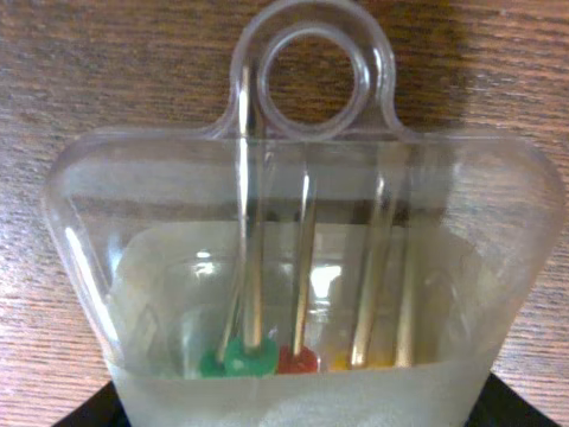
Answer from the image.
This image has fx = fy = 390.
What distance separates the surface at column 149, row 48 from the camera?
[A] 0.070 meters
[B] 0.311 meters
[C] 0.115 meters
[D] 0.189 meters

[A]

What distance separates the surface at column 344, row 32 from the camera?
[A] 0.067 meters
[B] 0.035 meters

[A]

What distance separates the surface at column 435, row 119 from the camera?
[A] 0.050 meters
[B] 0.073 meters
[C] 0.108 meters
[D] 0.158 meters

[B]

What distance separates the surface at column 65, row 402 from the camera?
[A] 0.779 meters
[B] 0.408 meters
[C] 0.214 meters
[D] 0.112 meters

[D]

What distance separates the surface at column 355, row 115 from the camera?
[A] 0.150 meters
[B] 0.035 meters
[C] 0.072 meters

[C]

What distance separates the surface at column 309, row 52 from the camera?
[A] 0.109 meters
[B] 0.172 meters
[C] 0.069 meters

[C]

